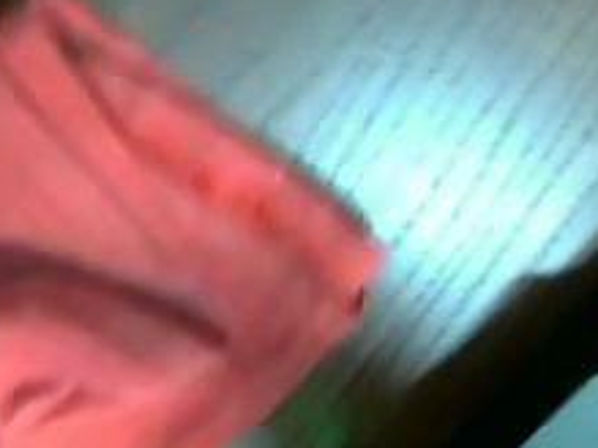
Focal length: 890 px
What is the direct line distance between point 34,230 and point 25,307 in inches? No need to be exact. Return JSON.
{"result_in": 1}
Point 252,285 from point 197,105, distance in inches? No need to be exact. Return JSON.
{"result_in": 2}
Depth to point 372,23, please. In inches, please. No need to be exact. Return JSON.
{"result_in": 9}
Could you estimate how far point 34,230 is from the camera in inches? No need to be exact. Return JSON.
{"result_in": 9}
How far apart, point to point, are point 353,364 and point 402,208 in inches? No need to be exact. Return JSON.
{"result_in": 2}
